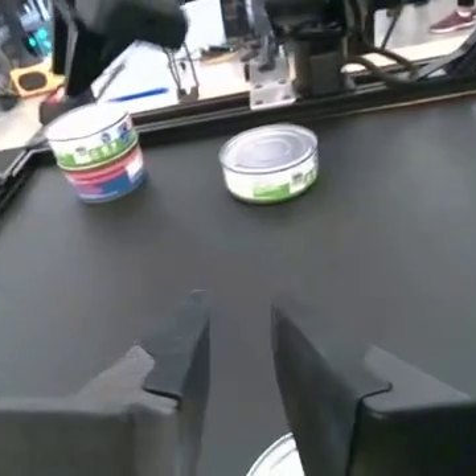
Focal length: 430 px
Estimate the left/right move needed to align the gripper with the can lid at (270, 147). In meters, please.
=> right: 0.052m
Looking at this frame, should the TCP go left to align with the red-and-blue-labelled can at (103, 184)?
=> yes
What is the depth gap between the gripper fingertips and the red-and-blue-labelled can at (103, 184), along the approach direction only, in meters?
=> 0.322m
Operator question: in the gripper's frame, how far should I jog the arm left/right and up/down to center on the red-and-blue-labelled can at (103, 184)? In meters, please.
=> left: 0.106m, then down: 0.036m
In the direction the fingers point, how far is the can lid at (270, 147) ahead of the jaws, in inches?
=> 11.5in
